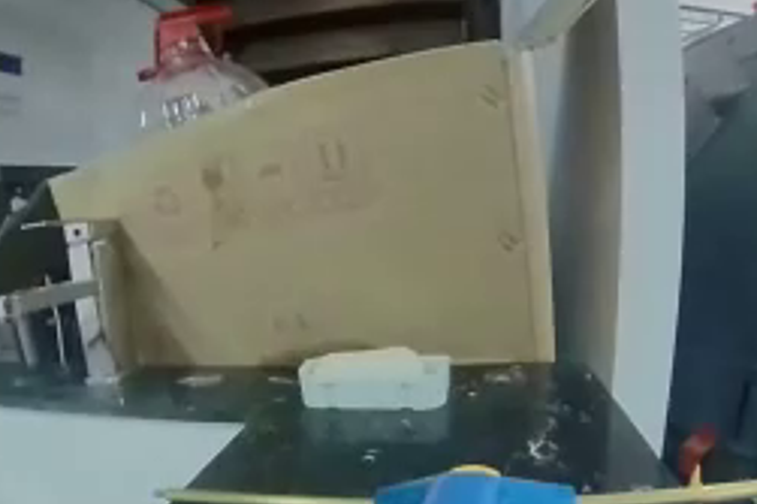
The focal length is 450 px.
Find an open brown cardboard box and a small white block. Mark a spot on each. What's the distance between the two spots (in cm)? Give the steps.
Open brown cardboard box: pixel (318, 245), depth ≈ 41.3 cm
Small white block: pixel (375, 378), depth ≈ 35.6 cm
Gap in the image plane ≈ 13.2 cm
Depth gap = 41.3 − 35.6 = 5.7 cm
Straight-line distance = √(gap in the image plane² + depth gap²) = √(13.2² + 5.7²) = 14.4 cm
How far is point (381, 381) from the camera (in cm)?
35.6
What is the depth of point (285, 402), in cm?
37.8
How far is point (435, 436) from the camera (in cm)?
31.4
